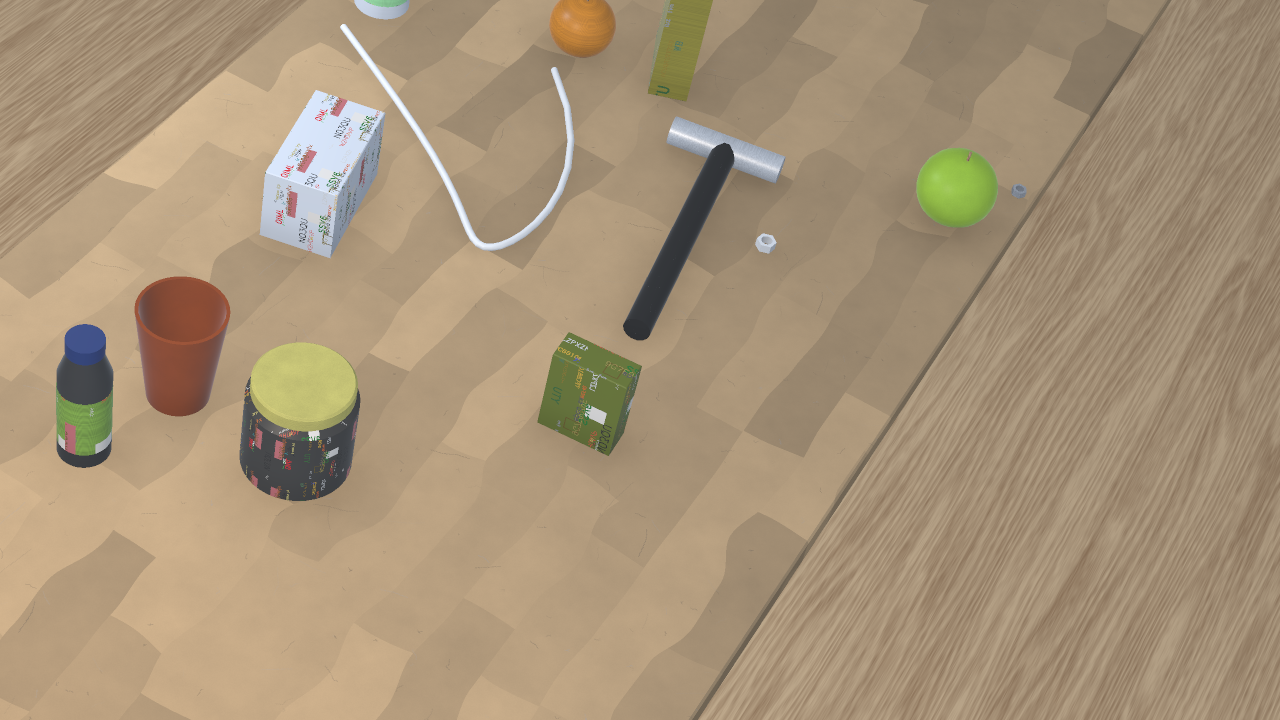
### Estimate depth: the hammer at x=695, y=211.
I'd say 2.06 meters.

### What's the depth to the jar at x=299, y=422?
1.72 meters.

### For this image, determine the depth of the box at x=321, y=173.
1.93 meters.

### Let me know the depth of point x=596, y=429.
1.86 meters or so.

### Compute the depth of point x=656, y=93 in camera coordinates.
The depth is 2.20 meters.

